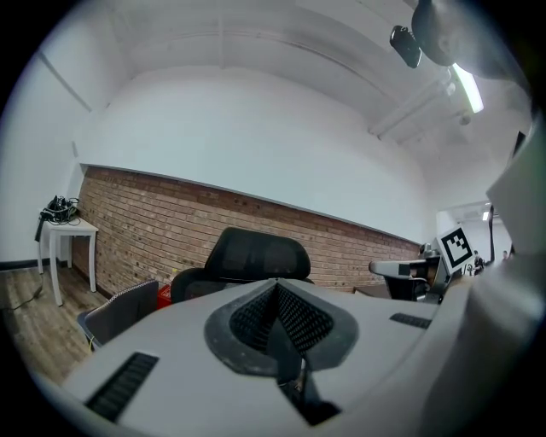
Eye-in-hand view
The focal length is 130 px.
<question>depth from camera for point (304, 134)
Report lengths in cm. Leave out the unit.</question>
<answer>104.0</answer>
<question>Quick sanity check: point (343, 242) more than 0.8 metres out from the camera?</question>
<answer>Yes.</answer>
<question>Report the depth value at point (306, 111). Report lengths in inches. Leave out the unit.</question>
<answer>42.1</answer>
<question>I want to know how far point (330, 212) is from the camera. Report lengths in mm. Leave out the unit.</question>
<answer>1042</answer>
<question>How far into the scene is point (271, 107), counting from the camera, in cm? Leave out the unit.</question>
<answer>99.6</answer>
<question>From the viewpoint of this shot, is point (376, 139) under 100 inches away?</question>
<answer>Yes.</answer>
